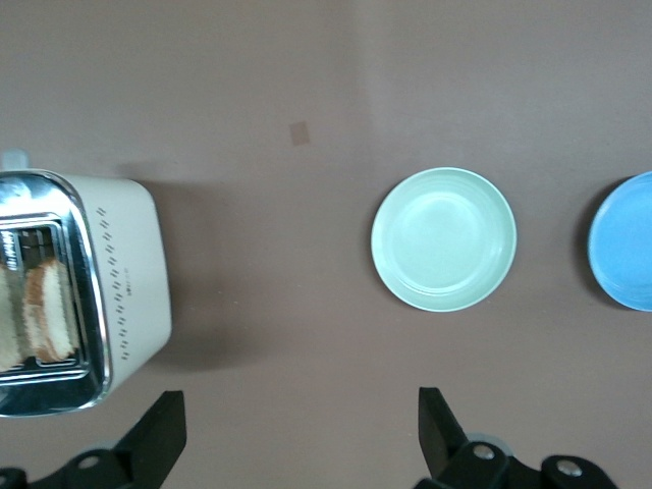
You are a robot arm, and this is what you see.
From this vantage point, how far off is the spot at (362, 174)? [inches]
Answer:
21.7 in
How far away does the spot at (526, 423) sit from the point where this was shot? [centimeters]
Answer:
59.9 cm
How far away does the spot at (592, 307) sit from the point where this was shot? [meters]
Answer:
0.577 m
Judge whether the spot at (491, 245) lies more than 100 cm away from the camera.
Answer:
No
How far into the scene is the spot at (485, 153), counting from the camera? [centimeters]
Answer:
55.0 cm
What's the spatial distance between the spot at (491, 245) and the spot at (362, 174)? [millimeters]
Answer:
208 mm
